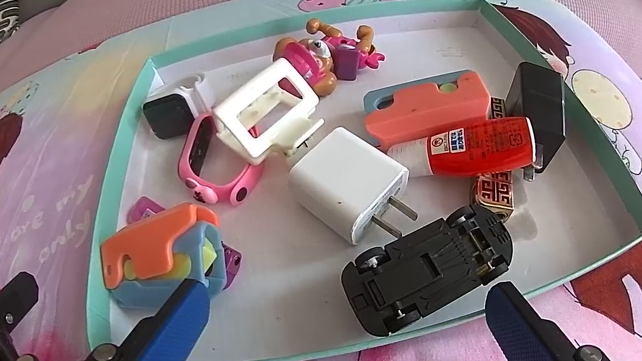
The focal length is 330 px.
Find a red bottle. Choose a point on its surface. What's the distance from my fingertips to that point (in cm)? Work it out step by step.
Where the fingertips would meet: pixel (347, 276), depth ~ 12.9 cm
Red bottle: pixel (502, 143), depth ~ 13.9 cm
Forward = object depth - fingertip depth = 13.9 - 12.9 = 1.0 cm
Right of the fingertips ~ 7.1 cm
Down from the fingertips ~ -5.5 cm
Distance = sqrt(forward**2 + right**2 + down**2) = sqrt(1.0**2 + 7.1**2 + (-5.5)**2) = 9.0 cm
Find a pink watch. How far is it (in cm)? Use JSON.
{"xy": [201, 133], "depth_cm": 18.5}
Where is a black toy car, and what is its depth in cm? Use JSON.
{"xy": [394, 285], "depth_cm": 12.3}
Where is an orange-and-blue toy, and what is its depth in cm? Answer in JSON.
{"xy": [171, 246], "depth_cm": 13.2}
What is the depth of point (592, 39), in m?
0.26
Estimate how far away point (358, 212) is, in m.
0.14
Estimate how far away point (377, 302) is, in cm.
12.1
